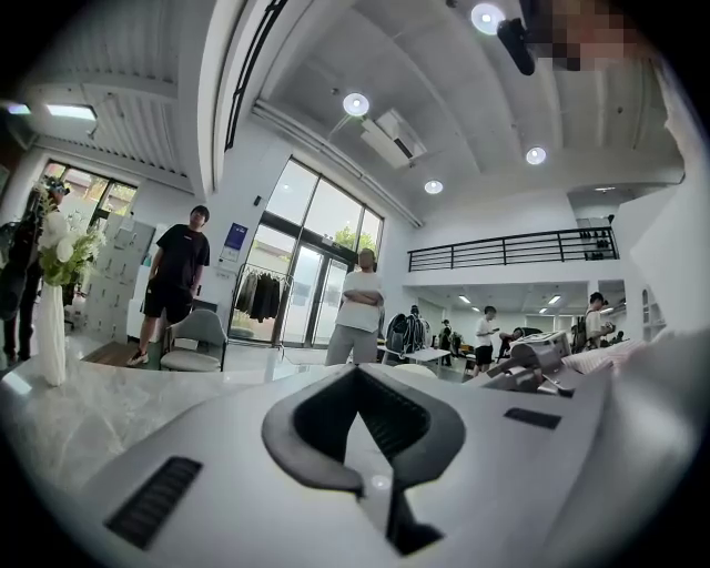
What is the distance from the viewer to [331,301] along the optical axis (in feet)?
14.06

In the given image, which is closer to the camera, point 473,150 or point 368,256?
point 368,256

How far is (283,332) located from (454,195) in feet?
21.71

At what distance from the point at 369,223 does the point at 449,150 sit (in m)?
3.26

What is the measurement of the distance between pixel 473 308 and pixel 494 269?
2925 millimetres

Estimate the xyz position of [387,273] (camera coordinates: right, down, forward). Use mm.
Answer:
(1052, -323, 5065)

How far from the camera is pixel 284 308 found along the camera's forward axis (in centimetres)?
351.6

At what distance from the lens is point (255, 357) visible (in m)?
2.54

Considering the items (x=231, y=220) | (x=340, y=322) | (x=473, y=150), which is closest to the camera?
(x=340, y=322)

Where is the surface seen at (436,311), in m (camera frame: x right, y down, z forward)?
(3.599, 1.178, 6.790)

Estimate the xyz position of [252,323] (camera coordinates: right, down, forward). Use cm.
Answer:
(-205.1, 80.3, 308.2)

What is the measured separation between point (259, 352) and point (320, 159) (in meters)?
4.75

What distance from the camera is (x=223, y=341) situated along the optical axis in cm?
114.2

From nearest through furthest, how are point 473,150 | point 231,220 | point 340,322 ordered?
point 340,322
point 231,220
point 473,150

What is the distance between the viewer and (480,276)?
390.4 centimetres

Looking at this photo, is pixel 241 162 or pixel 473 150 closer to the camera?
pixel 241 162

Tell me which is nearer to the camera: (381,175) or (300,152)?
(300,152)

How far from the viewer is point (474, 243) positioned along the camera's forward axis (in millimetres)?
4169

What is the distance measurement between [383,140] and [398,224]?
2820 mm

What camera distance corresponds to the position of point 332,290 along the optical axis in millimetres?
4330

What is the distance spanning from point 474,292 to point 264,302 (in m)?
5.79

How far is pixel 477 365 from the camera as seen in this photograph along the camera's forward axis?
281.2cm

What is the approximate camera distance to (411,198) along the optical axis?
228.51 inches
